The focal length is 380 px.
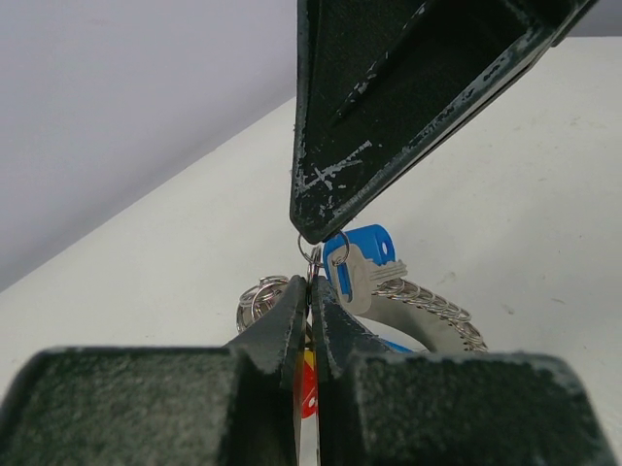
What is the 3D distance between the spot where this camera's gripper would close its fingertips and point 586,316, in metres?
0.190

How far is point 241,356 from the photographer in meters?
0.035

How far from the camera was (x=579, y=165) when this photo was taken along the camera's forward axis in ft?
1.050

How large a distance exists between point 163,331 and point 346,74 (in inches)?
12.74

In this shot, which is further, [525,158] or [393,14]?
[525,158]

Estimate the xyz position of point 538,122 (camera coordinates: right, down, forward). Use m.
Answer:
(0.229, -0.115, 0.379)

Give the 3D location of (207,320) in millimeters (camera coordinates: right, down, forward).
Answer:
(-95, 77, 347)

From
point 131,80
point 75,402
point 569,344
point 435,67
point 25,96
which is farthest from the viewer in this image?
point 131,80

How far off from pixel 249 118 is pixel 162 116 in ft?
0.478

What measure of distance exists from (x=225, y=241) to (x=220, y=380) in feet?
1.326

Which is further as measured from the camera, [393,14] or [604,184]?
[604,184]

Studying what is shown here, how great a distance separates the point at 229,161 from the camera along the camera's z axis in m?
0.569

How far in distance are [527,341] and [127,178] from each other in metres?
0.577

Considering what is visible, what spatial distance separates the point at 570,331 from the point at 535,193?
0.430ft

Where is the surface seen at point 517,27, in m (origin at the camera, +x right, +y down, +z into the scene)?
(0.044, -0.044, 0.080)

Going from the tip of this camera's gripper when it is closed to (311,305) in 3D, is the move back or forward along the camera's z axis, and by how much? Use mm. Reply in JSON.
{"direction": "back", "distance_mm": 37}

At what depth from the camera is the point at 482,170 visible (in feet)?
1.177

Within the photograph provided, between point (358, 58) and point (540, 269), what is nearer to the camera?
point (358, 58)

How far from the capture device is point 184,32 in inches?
22.11

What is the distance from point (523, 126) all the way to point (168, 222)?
433 millimetres

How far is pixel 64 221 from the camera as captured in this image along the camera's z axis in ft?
1.865

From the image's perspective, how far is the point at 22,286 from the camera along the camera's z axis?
525mm

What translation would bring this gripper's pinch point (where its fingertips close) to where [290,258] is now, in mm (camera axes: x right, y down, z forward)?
(-21, 3, 218)

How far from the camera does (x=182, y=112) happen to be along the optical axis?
0.602 m

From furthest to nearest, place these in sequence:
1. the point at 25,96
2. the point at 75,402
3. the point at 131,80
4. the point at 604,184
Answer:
1. the point at 131,80
2. the point at 25,96
3. the point at 604,184
4. the point at 75,402

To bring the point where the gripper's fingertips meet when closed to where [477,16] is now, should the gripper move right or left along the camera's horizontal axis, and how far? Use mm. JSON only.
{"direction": "right", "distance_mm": 38}

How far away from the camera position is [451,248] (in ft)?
1.006
